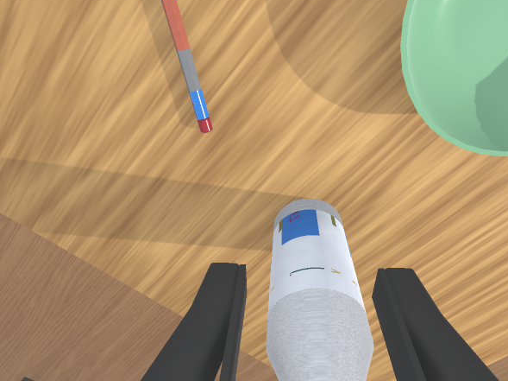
**Question:** Is the gripper's aim off the bottle at (315, 299) by no more than 0.02 meters?
**Answer:** No.

**Question:** Is the gripper's aim off the bowl at (481, 56) by no more than 0.05 meters?
**Answer:** No.

**Question:** Is the gripper's aim off the spot at (261, 143) by no more than 0.01 meters?
**Answer:** No.

**Question:** Is the gripper's aim off the spot at (107, 80) by no more than 0.05 meters?
**Answer:** No.

